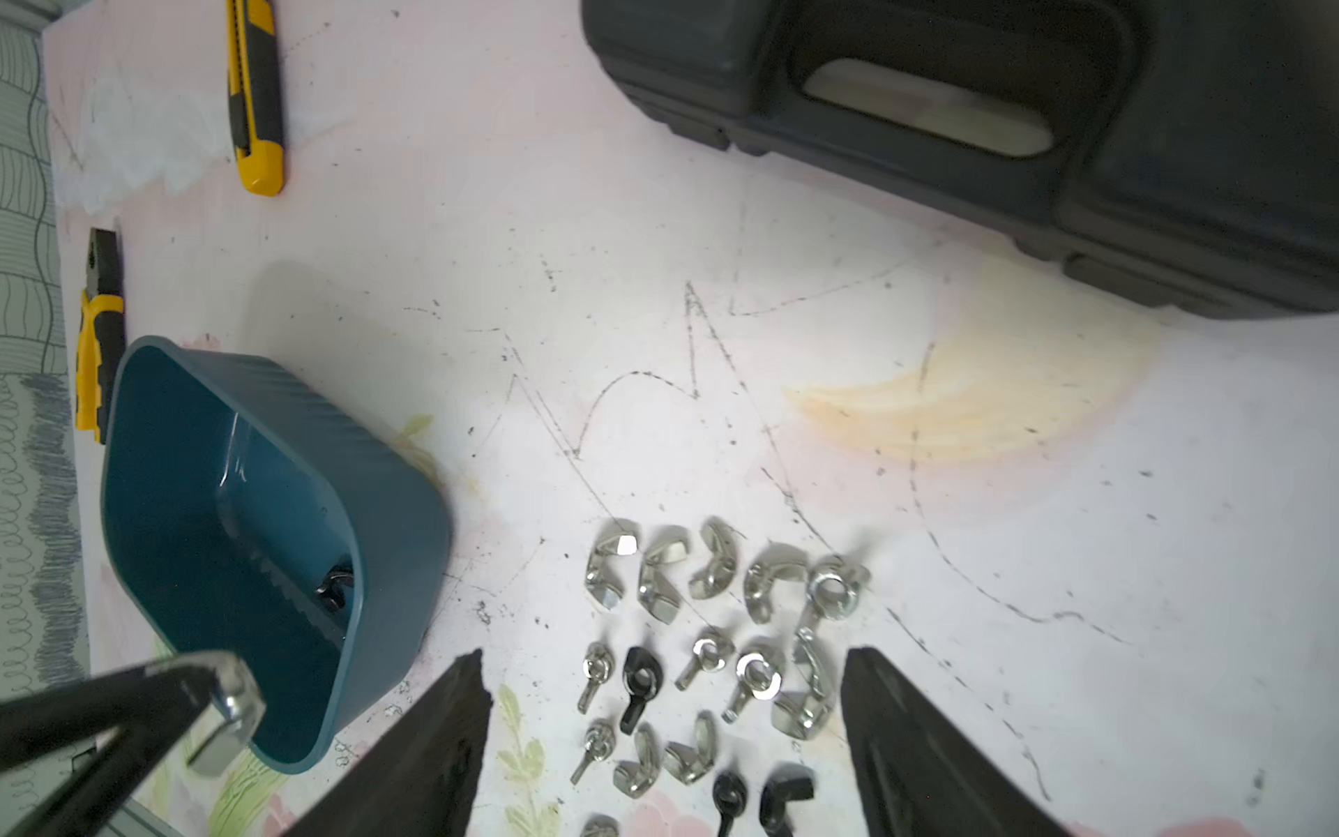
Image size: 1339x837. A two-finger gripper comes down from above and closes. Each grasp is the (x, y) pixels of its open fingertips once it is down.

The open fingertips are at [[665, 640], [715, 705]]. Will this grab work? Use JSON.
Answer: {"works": true}

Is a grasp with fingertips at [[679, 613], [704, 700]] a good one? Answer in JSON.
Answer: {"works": true}

